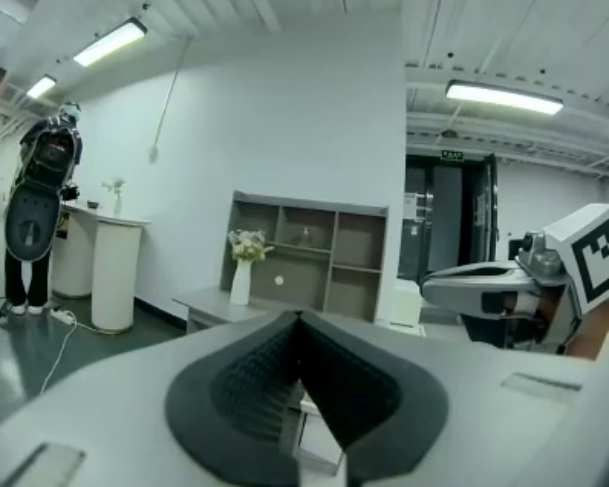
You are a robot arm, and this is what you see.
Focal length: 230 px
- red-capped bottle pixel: no red-capped bottle in view
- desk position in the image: x=207, y=305
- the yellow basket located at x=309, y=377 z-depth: no yellow basket visible
